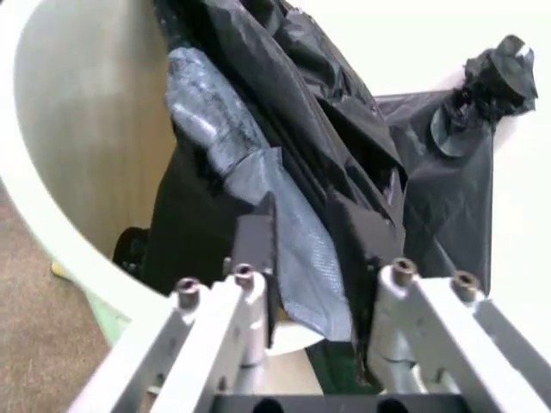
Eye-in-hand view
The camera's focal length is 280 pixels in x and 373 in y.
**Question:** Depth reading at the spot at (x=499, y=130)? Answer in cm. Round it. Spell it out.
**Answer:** Thirty-six centimetres.

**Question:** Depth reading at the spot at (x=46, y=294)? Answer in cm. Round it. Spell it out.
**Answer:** Forty-four centimetres.

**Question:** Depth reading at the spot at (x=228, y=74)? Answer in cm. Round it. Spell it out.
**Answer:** Seventeen centimetres.

